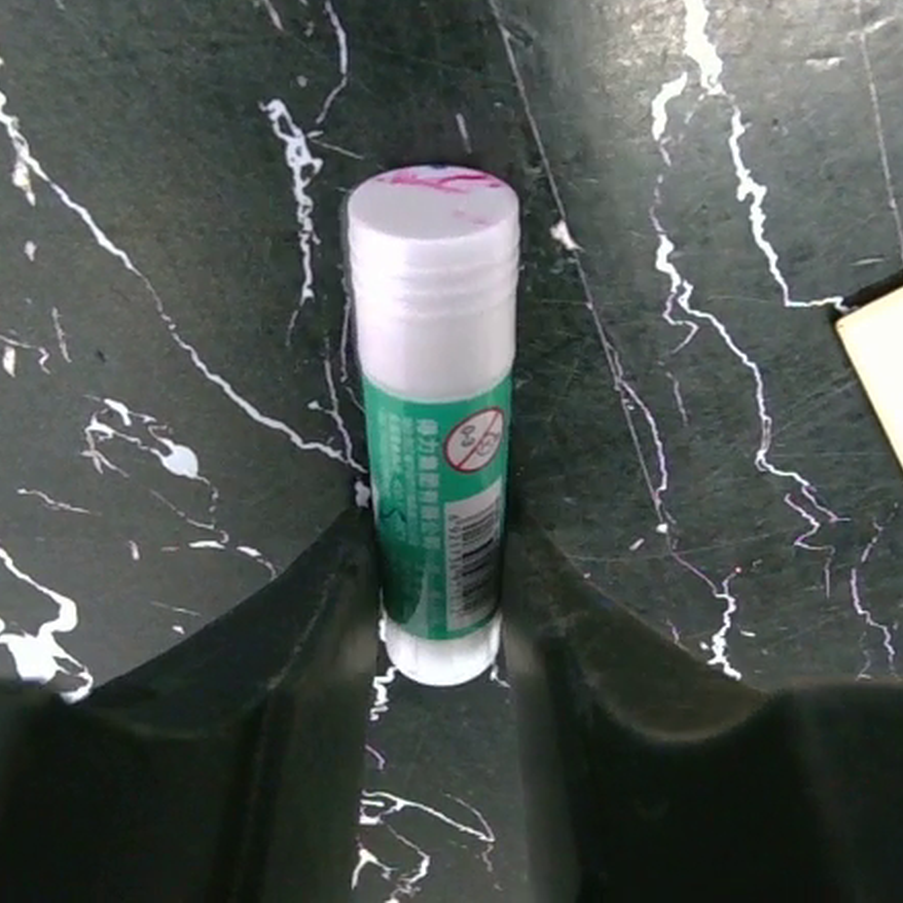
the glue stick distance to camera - 4 in
